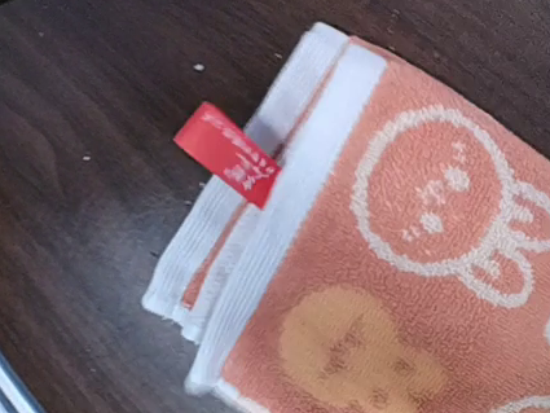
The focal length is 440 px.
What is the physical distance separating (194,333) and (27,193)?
0.105 metres

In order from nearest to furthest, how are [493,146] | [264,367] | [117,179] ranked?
[493,146]
[264,367]
[117,179]

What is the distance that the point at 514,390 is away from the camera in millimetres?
123

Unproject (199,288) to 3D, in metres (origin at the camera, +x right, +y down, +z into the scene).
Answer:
(-0.026, 0.029, 0.152)

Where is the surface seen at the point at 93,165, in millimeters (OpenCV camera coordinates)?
(-77, -18, 175)

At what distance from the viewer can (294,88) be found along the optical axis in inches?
5.88

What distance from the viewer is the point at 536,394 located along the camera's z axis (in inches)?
4.76

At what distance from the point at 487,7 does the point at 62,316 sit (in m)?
0.221

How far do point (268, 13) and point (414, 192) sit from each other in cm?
9.3

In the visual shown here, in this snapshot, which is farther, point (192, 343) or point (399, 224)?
point (192, 343)

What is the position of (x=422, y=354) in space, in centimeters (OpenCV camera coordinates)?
(4.8, 4.6, 13.0)

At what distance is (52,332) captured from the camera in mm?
175

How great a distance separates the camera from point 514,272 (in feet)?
0.401

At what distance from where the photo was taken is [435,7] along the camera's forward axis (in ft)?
0.504

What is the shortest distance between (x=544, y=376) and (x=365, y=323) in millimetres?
66

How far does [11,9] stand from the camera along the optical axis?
19.4 cm

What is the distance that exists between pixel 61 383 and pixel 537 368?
19.4cm

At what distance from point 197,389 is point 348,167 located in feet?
0.314

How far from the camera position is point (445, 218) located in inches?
4.97

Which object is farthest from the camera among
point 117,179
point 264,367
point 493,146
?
point 117,179

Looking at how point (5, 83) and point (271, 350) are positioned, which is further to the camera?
point (5, 83)

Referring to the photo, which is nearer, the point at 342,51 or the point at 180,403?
the point at 342,51

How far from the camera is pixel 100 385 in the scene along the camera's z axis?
0.168 meters
